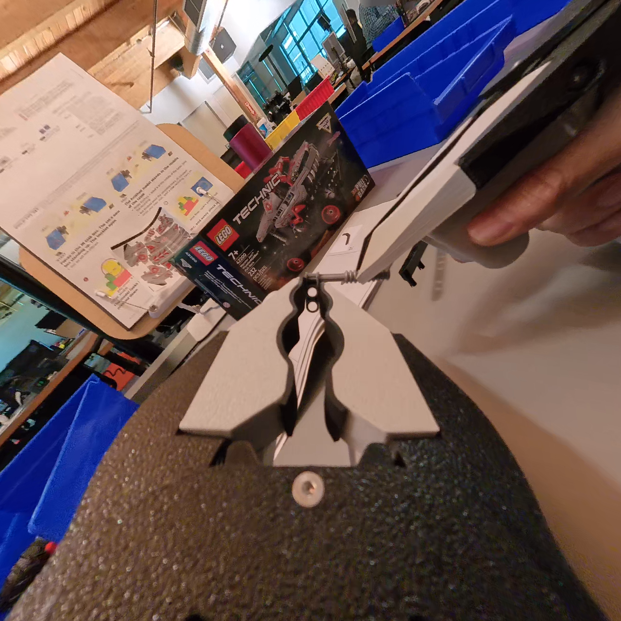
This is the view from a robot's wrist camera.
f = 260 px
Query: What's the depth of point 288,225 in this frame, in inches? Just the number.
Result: 14.9
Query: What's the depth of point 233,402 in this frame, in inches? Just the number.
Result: 2.8
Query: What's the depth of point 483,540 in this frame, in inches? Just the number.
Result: 1.7
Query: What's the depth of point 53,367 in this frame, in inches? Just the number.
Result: 55.9
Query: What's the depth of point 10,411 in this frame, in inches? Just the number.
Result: 61.4
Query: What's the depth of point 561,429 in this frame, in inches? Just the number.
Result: 4.7
